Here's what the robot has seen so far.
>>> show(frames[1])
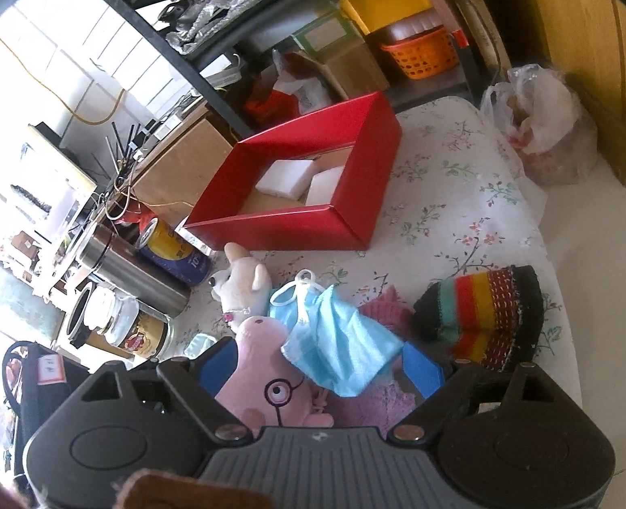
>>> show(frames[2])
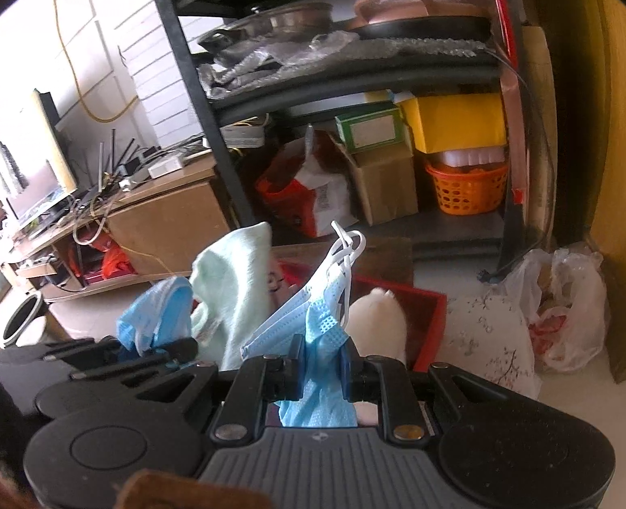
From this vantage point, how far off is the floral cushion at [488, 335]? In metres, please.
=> about 0.279 m
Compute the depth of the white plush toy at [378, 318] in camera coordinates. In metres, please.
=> about 0.202 m
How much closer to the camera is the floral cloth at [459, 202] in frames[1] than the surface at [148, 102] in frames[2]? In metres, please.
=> 0.551 m
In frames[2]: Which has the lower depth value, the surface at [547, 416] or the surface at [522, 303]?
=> the surface at [547, 416]
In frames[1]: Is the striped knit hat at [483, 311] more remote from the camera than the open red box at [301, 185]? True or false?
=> false
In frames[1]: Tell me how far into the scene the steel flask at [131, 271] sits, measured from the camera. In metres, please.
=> about 0.367 m
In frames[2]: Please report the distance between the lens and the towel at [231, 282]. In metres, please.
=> about 0.292 m
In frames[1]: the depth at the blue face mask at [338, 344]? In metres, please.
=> about 0.172 m
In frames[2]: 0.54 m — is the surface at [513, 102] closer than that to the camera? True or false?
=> true
